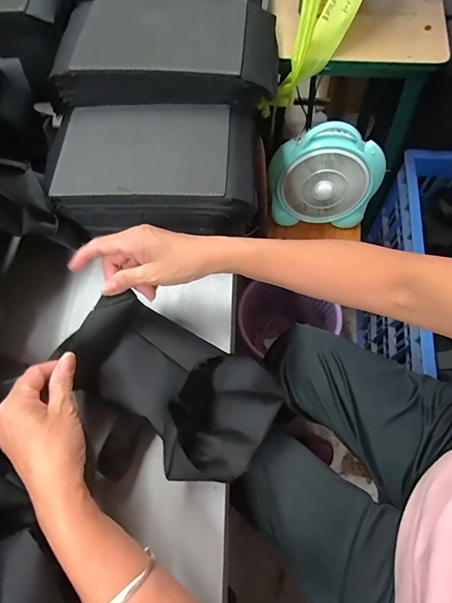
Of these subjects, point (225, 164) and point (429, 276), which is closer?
point (429, 276)

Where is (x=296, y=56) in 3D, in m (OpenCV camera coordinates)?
(0.125, -0.431, 0.625)

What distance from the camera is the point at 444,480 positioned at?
1.300 ft

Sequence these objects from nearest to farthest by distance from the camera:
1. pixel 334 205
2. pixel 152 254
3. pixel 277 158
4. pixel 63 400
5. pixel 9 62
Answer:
pixel 63 400 < pixel 152 254 < pixel 9 62 < pixel 277 158 < pixel 334 205

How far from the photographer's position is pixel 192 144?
1.508ft

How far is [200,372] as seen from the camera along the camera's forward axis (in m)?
0.374

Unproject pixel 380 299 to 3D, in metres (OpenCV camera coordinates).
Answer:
(0.166, -0.002, 0.380)

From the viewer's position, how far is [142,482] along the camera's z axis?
42.4cm

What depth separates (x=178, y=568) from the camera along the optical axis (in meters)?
0.375

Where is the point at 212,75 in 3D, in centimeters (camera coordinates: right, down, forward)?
(-1.7, -27.9, 43.9)

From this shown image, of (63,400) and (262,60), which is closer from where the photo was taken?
(63,400)

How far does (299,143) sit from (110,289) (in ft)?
1.699

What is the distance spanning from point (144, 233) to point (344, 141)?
1.690 ft

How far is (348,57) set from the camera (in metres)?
0.637

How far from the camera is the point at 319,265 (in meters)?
0.385

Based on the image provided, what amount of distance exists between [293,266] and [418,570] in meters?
0.326

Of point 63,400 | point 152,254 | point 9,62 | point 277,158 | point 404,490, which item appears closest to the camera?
point 63,400

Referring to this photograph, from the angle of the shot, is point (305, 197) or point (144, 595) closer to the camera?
point (144, 595)

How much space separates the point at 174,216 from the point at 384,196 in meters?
0.798

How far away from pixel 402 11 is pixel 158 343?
79.4 centimetres

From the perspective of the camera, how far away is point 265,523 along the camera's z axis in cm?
46.0

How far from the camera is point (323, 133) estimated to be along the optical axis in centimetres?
69.8

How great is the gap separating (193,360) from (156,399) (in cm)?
6.3
